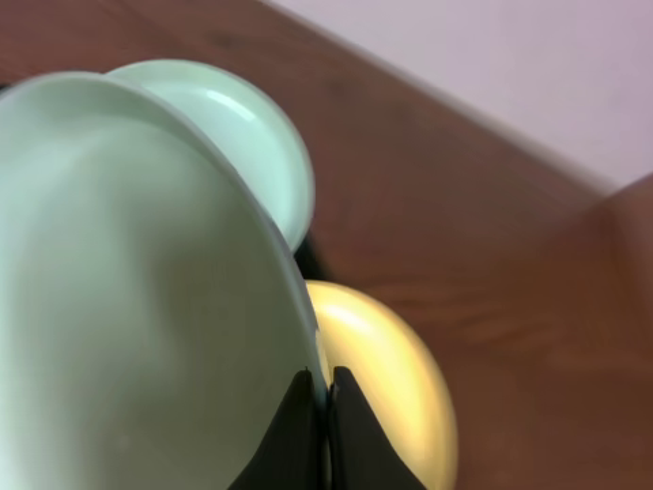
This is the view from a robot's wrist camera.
1. how about the point at x=480, y=448, is it farther than 70 cm from the camera
no
2. what depth is the point at x=99, y=283 at
(Unit: centimetres) No need to be exact. Just the number.
14
3. How far from the camera would you say the point at x=532, y=136 is in centimetres? No need to be exact. Just the number.
69
4. How far is the point at x=354, y=251 from me, looking through this camera in centimetres? No need to be exact. Just the number.
42
5. What's the camera depth reading for the point at x=187, y=100 in centimetres? No need to be exact. Just the number.
33
6. Hey, which is nearer the camera, the point at x=367, y=79 or the point at x=533, y=128?
point at x=367, y=79
